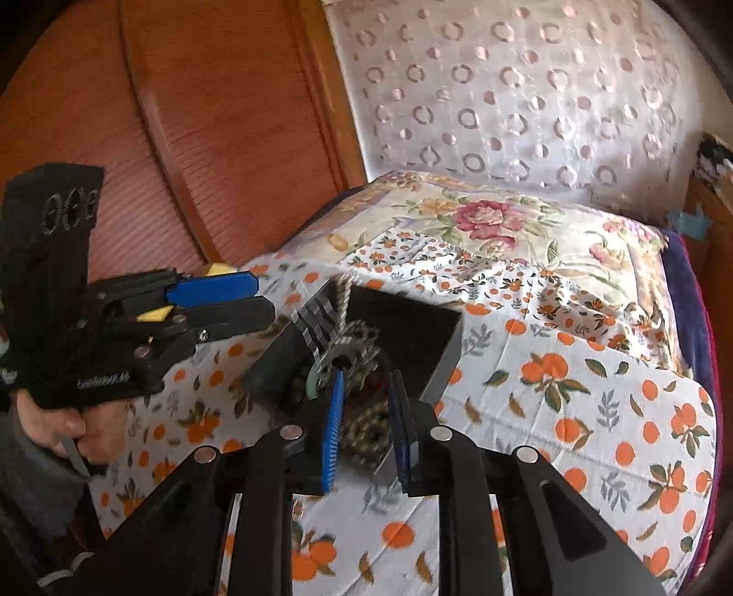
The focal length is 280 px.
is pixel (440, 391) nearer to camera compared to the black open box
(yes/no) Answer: Yes.
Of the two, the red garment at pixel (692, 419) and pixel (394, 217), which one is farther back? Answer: There isn't a red garment in this view.
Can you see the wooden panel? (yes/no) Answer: Yes.
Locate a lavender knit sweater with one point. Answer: I'd need a view that shows the lavender knit sweater, and this one doesn't.
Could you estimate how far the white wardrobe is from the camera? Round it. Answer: No white wardrobe in view, so I can't say.
